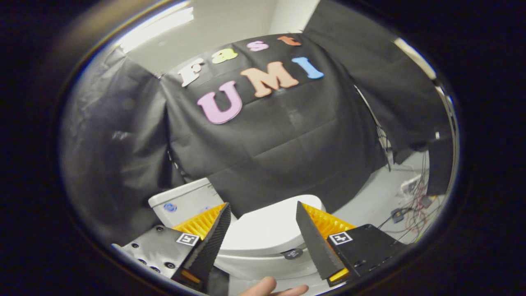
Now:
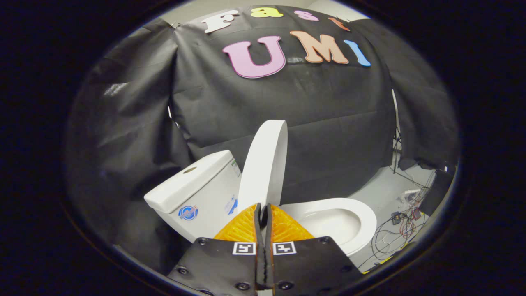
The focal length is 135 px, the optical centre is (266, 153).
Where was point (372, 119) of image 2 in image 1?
[337, 128]
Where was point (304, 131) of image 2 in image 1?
[267, 158]
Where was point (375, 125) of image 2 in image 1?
[343, 132]
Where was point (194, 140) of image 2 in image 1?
[188, 175]
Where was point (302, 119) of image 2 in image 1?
[265, 147]
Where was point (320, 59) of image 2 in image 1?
[269, 90]
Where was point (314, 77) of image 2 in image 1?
[268, 108]
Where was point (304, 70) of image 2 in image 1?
[259, 105]
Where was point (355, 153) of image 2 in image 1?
[328, 164]
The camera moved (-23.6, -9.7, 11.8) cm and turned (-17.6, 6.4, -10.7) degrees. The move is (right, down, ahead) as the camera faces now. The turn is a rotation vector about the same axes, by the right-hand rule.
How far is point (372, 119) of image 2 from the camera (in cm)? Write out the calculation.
Match in image 1: (337, 128)
Lens distortion: too large to triangulate
Depth by eye ≈ 61.1 cm
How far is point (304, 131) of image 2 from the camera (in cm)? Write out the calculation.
Match in image 1: (267, 158)
Lens distortion: small
With the camera's turn undone = (267, 158) rotated by (17.6, -6.4, 10.7) degrees = (255, 114)
Shift in x = 255 - 304 = -49 px
Pixels from centre = 255 - 266 = -11 px
Depth = (focal length × move right - pixels from centre × move ahead) / shift = (135 × (-23.6) - (-11) × 11.8) / (-49) = (-3186 - (-129.8)) / (-49) = -3056.2 / (-49) = 62.4 cm
